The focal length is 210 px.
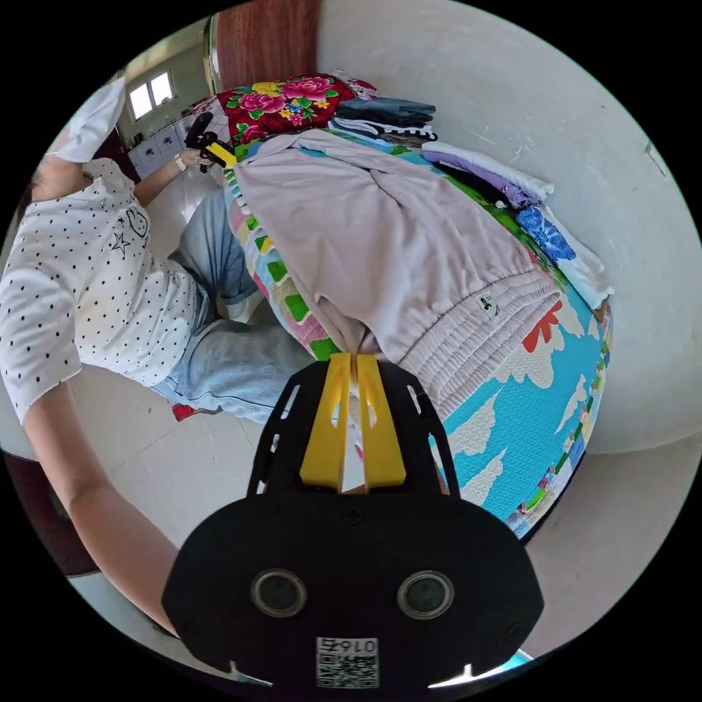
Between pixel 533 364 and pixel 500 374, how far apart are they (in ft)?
0.360

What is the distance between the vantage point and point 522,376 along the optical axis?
1.101ft

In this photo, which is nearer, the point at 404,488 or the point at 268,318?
the point at 404,488

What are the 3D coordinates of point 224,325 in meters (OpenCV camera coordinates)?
(-0.444, -0.115, 0.622)

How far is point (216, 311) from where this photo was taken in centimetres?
79.5

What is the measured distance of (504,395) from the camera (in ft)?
1.057

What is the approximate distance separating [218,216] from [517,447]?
1269 millimetres

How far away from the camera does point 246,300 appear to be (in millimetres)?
1090

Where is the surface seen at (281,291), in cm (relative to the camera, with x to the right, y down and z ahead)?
(-13.7, -12.7, 36.4)

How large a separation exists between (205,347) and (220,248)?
0.540 m

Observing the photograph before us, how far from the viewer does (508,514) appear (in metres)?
0.248

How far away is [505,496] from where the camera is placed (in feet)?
0.856

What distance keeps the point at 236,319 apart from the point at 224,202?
0.661m

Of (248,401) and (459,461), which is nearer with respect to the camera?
(459,461)

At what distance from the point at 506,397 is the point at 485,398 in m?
0.051

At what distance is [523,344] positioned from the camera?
0.360 m

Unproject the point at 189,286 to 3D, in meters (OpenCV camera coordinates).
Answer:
(-0.586, -0.256, 0.569)

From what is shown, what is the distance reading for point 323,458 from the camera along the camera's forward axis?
6.5cm

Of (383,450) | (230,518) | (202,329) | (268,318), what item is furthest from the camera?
(268,318)

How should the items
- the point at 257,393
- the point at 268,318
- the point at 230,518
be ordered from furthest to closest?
1. the point at 268,318
2. the point at 257,393
3. the point at 230,518

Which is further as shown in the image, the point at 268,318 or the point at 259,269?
the point at 268,318

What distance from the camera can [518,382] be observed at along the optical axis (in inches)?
13.05

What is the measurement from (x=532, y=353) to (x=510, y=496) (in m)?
0.300
